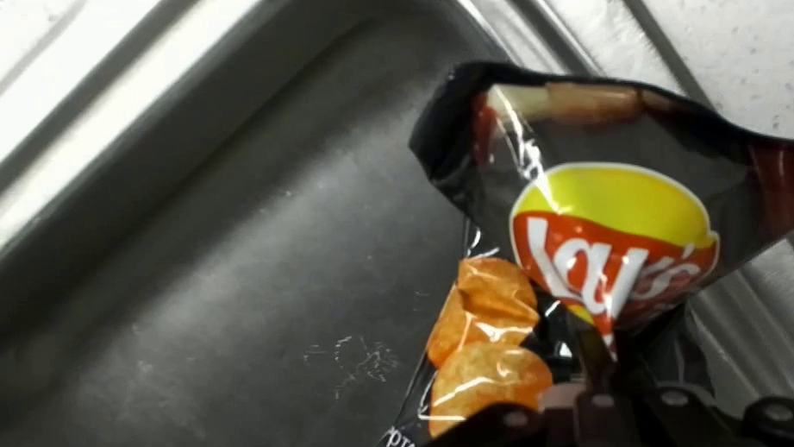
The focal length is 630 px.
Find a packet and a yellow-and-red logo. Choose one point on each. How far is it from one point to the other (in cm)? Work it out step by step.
Packet: at (626, 195), depth ≈ 14.3 cm
Yellow-and-red logo: at (615, 238), depth ≈ 14.4 cm
Gap in the image plane ≈ 1.0 cm
Depth gap = 14.4 - 14.3 = 0.1 cm
Distance = sqrt(gap in the image plane^2 + depth gap^2) = sqrt(1.0^2 + 0.1^2) = 1.0 cm
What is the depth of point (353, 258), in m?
0.395
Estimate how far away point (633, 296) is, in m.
0.149
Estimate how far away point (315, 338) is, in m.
0.412
